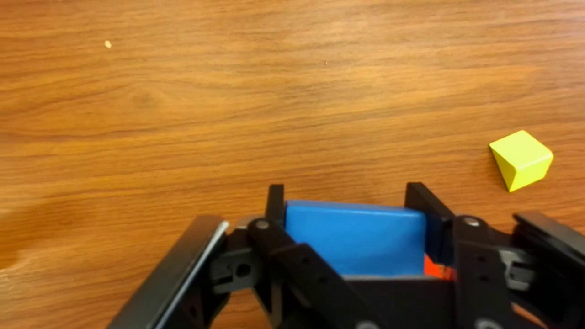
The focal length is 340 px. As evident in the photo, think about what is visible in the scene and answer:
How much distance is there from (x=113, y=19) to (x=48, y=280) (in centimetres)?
20.7

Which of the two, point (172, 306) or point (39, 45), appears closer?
point (172, 306)

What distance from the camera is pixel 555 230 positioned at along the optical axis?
4.39 inches

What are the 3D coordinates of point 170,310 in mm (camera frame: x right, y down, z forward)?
(-28, 34, 79)

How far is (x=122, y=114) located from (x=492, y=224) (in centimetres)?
30.0

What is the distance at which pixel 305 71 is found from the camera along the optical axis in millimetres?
260

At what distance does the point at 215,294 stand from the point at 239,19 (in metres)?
0.21

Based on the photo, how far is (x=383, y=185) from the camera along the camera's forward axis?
26.2 cm

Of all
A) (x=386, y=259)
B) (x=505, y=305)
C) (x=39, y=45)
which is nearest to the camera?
(x=505, y=305)

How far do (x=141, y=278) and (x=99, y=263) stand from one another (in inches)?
1.33

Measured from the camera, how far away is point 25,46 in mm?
255

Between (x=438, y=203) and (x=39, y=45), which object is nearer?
(x=438, y=203)

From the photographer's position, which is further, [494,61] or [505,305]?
[494,61]

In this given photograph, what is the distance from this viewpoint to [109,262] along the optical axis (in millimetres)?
259

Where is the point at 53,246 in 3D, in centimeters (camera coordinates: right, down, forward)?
(-18.3, 6.3, 25.8)

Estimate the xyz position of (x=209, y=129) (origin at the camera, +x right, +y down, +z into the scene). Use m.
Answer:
(-0.064, -0.028, 0.259)

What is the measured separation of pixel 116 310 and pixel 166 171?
115 mm

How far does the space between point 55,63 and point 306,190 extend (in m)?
0.21

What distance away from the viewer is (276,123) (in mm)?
260

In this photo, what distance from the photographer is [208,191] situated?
0.852 feet

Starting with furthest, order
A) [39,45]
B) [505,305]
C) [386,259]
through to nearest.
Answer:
[39,45] > [386,259] > [505,305]

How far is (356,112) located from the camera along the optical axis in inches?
10.27

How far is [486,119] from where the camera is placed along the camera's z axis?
0.860 ft
